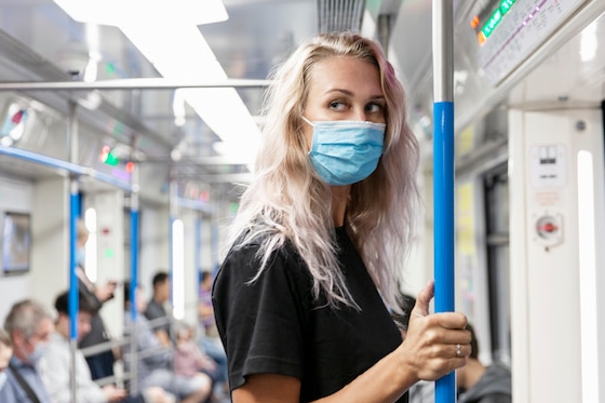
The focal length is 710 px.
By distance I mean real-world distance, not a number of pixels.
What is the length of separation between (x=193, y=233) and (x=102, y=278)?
11.7 ft

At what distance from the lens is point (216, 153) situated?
24.6ft

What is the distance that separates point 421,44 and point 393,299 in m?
2.08

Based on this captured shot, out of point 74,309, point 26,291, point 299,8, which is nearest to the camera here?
point 299,8

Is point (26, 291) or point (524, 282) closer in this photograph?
point (524, 282)

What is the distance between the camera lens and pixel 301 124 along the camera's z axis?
1388mm

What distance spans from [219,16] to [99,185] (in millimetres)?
4387

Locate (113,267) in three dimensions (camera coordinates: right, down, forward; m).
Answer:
(-1.93, 0.68, 7.26)

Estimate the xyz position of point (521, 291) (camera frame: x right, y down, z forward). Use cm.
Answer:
(91, 37, 295)

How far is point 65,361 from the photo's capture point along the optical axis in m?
5.10

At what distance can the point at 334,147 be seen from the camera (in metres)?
1.32

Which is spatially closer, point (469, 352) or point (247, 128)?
point (469, 352)

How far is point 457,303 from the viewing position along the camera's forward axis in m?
5.75

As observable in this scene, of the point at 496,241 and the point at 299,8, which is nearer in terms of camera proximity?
the point at 299,8

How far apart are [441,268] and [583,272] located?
77.3 inches

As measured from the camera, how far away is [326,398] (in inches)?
45.4

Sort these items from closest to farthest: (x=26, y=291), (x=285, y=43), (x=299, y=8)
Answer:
(x=299, y=8) → (x=285, y=43) → (x=26, y=291)

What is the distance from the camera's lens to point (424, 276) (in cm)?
606

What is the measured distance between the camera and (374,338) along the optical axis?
1309 mm

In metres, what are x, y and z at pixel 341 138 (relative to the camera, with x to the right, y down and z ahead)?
(0.07, -0.12, 1.31)

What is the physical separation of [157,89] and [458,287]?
3725 millimetres

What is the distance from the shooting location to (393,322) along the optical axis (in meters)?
1.43

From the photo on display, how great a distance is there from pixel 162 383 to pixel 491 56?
208 inches
